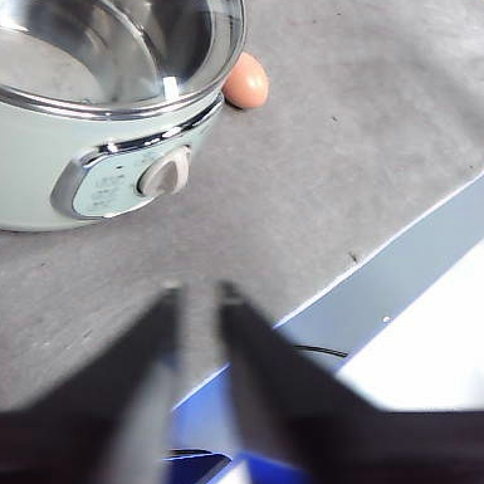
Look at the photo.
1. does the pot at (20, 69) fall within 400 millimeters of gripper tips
yes
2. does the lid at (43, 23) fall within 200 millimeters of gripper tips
no
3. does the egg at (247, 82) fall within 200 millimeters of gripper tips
no
